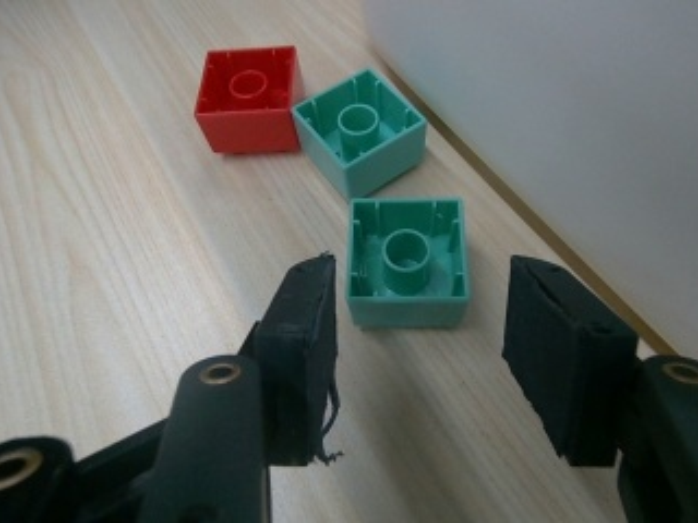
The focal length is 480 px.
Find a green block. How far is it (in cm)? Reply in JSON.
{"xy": [406, 256], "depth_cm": 13.7}
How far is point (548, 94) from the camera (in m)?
0.110
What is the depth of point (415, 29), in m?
0.146
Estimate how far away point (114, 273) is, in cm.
15.2
